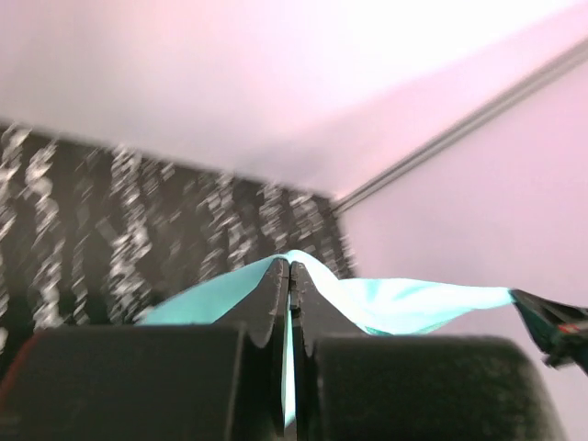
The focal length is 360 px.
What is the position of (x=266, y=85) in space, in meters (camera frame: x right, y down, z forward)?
(-0.049, -0.237, 0.613)

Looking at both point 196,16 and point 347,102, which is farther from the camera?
point 347,102

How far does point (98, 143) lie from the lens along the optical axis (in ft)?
2.11

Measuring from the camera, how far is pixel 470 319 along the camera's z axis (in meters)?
0.81

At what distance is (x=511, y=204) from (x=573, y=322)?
0.38 m

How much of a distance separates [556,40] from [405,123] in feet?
1.00

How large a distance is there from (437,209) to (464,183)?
8.7cm

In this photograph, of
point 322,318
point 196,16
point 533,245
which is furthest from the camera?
point 533,245

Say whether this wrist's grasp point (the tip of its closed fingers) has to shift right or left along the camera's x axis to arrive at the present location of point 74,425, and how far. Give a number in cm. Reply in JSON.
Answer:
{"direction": "left", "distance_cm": 1.6}

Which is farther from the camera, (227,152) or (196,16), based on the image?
(227,152)

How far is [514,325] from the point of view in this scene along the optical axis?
746 millimetres

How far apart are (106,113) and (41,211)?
0.19m

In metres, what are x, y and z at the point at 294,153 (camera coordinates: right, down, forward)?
(-0.002, -0.161, 0.825)

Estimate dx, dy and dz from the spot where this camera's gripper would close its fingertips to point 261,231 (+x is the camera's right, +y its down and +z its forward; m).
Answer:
(-0.075, -0.003, 0.669)

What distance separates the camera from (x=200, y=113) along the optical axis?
0.64 meters

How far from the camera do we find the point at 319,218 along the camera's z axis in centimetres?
98.5

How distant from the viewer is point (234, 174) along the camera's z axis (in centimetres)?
84.3

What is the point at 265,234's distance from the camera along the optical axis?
2.694ft

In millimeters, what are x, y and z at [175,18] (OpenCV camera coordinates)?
(-158, -269, 466)

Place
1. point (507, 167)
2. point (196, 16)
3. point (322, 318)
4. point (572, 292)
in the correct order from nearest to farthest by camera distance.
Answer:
1. point (322, 318)
2. point (196, 16)
3. point (572, 292)
4. point (507, 167)

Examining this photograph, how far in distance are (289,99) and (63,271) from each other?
464 millimetres

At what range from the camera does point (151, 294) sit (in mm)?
587

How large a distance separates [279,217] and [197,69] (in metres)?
0.41

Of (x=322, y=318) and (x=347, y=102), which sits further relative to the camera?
(x=347, y=102)

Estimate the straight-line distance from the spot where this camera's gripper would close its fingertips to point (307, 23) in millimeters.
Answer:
482

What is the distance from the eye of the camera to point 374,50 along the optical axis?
1.945 feet

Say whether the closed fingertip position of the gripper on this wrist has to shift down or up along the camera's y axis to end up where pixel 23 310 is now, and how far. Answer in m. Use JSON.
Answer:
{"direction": "down", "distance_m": 0.095}
